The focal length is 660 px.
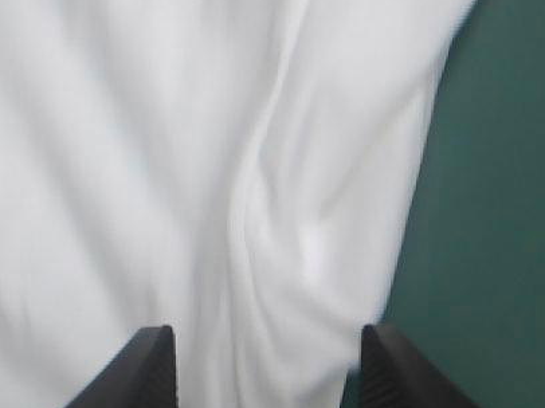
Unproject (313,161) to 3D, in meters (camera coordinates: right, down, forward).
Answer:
(0.014, -0.014, 0.221)

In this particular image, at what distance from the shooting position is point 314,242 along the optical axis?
0.712 feet

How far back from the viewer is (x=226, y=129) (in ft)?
0.741

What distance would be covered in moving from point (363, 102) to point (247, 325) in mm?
86

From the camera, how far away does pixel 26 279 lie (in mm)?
228

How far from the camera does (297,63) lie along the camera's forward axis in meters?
0.226

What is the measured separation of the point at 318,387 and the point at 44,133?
13.1cm

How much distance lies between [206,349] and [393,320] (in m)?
0.060

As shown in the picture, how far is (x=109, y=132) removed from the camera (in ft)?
0.761

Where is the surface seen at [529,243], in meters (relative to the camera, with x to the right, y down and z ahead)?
(0.081, 0.012, 0.212)

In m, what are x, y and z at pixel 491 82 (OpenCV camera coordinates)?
(0.072, -0.040, 0.220)

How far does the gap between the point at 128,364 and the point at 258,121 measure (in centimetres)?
13.1

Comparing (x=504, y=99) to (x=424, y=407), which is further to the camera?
(x=504, y=99)

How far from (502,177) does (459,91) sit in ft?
0.103

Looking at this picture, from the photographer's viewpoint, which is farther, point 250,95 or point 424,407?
point 250,95

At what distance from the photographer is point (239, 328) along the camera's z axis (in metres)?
0.188

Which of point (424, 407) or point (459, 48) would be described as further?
point (459, 48)

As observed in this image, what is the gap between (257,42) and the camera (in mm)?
228

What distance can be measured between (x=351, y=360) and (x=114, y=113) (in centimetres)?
11.7

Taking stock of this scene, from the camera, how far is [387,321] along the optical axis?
0.698ft

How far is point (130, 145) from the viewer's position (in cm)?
23.0
